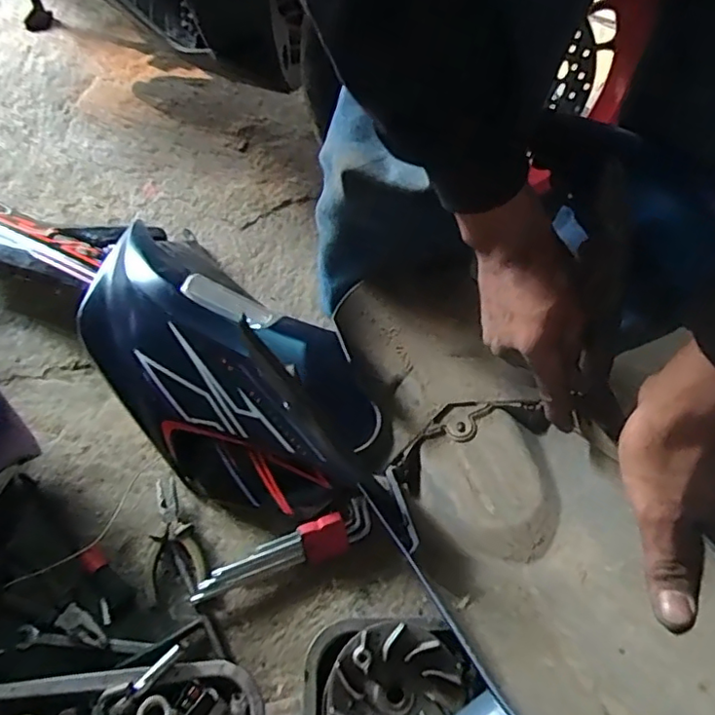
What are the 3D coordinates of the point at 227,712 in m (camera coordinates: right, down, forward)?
(-0.108, 0.294, 0.486)

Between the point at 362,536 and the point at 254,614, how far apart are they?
0.146 m

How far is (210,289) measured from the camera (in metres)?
0.713

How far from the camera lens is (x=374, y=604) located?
66.1cm

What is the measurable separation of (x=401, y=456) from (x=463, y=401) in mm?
73

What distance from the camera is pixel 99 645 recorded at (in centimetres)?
60.7

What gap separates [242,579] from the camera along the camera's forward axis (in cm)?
65.2

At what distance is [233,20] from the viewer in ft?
2.498

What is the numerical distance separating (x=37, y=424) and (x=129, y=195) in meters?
0.425

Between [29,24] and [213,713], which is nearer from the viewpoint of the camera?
[213,713]

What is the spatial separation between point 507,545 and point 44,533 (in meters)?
0.526

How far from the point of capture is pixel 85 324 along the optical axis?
71.5 cm

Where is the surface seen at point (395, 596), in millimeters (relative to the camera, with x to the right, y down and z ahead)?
(43, 272, 668)

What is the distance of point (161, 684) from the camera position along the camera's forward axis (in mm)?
484

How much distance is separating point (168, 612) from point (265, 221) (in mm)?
599

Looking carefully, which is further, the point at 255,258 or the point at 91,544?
the point at 255,258

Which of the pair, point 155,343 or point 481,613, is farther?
point 155,343

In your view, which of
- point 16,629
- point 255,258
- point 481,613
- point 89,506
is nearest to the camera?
point 481,613

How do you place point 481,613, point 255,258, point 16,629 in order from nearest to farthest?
point 481,613 < point 16,629 < point 255,258

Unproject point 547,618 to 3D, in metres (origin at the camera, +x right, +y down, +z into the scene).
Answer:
(0.113, 0.155, 0.349)

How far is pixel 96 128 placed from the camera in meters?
1.068

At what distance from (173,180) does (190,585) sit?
0.676 m

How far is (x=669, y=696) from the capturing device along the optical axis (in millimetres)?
257
